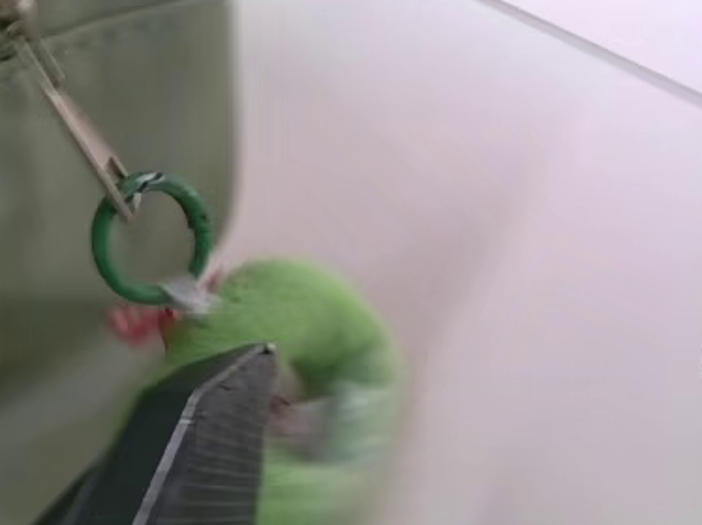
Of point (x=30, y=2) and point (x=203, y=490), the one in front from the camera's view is point (x=203, y=490).
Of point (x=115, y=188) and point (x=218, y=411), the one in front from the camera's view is point (x=218, y=411).
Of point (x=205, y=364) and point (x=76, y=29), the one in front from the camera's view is point (x=205, y=364).
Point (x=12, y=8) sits 11.3 centimetres from the camera.
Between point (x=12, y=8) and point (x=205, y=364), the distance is 6.2 centimetres.
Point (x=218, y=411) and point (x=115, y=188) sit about 6.2 centimetres from each other.
